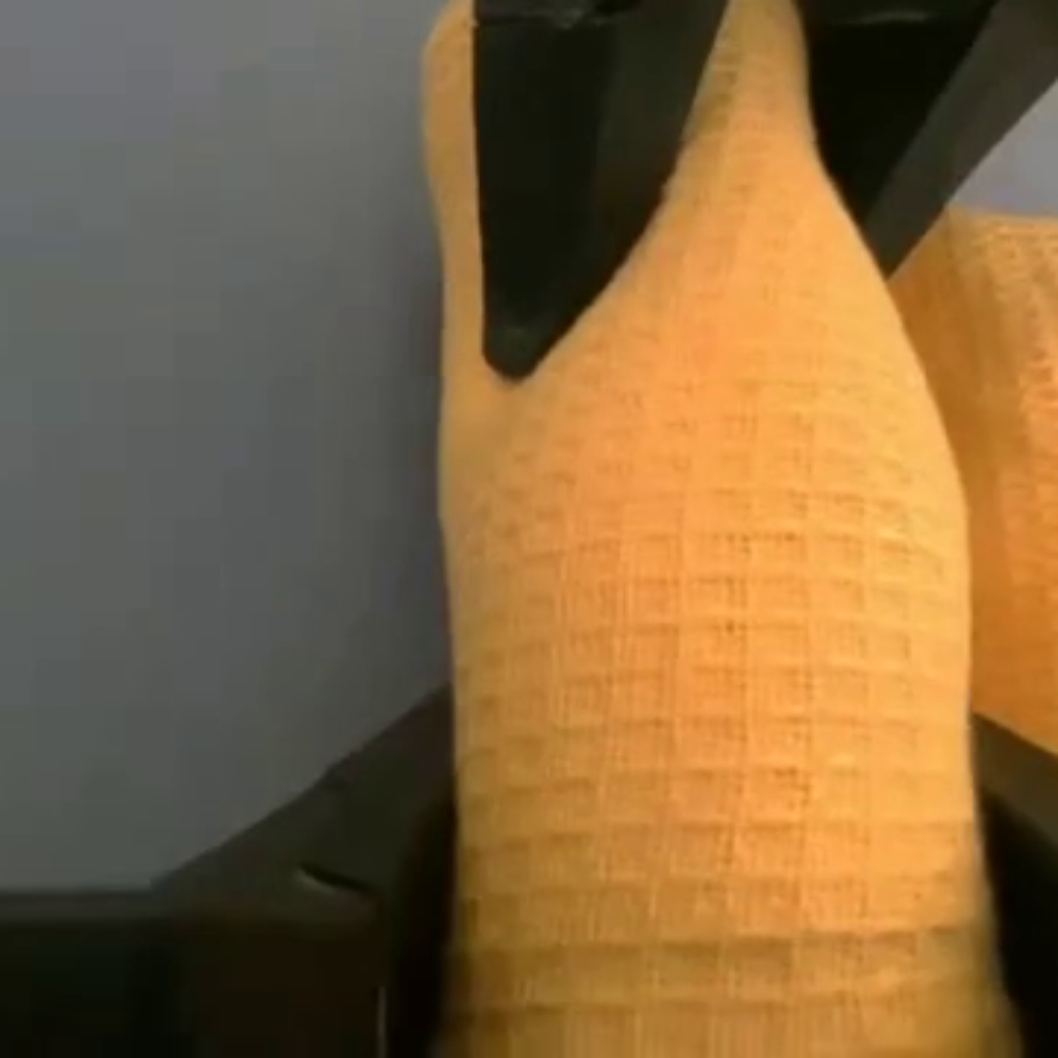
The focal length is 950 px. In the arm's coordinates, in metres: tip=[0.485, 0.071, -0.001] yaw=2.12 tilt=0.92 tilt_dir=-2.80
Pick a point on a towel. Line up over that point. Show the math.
Towel: at (686, 592)
Where the gripper would land: (691, 695)
Gap right in the picture ≈ -0.015 m
Gap up in the picture ≈ -0.009 m (measured in the arm's xy plane; from this camera angle, the point appears above the landing spot)
Picture right, in the arm's axes = (cos(yaw), sin(yaw)) = (cos(2.12), sin(2.12)) = (-0.522, 0.853)
Picture up, in the arm's axes = (-sin(yaw), cos(yaw)) = (-0.853, -0.522)
Move = gap right * picture right + gap up * picture up = -0.015 * (-0.522, 0.853) + (-0.009) * (-0.853, -0.522) = (0.016, -0.008) m
New position = tip + move = (0.485, 0.071) + (0.016, -0.008) = (0.501, 0.063) m
Length of the move = sqrt(0.016^2 + (-0.008)^2) = 0.018 m
Lined up already (within 0.02 m)? 0.018 < 0.02, so yes
